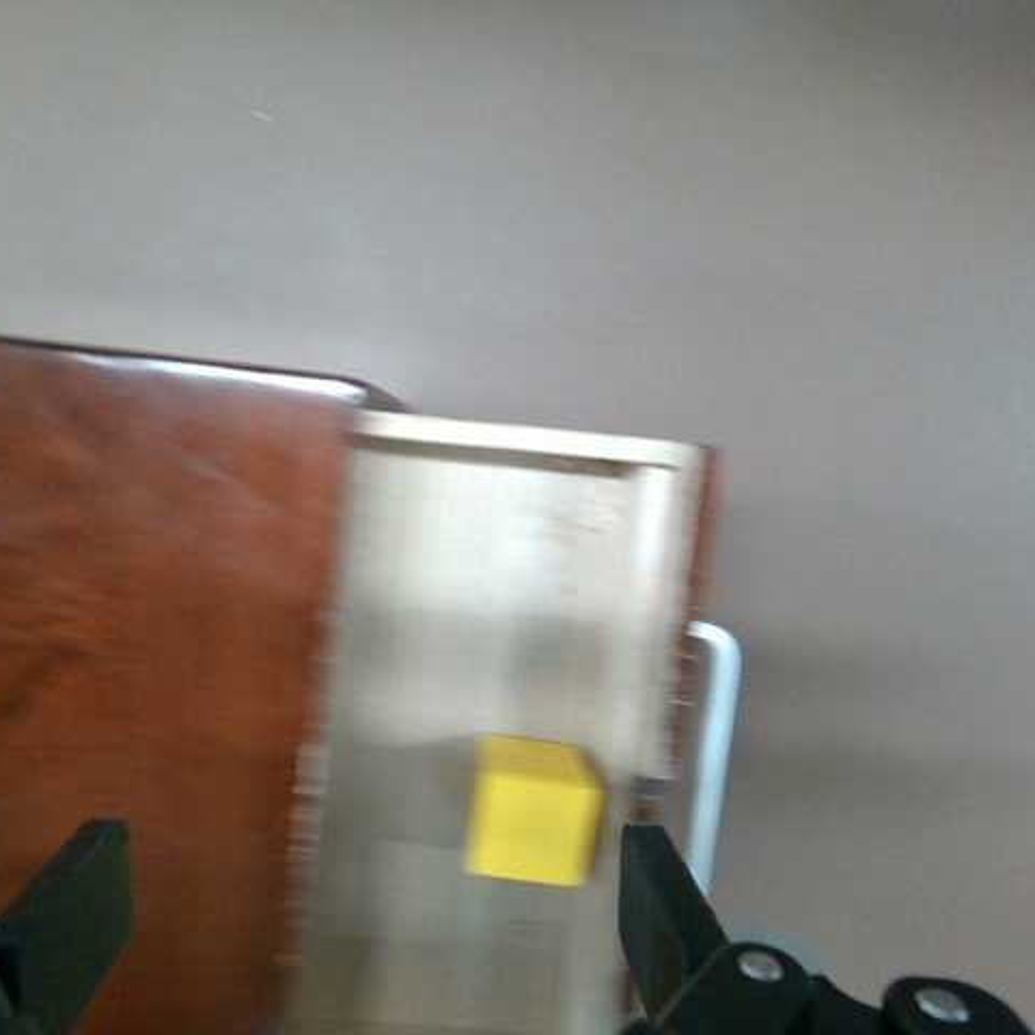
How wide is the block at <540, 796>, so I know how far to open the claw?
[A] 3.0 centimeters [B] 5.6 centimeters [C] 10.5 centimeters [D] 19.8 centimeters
[B]

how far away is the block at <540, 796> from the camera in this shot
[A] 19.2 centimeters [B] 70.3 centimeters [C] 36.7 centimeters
[C]

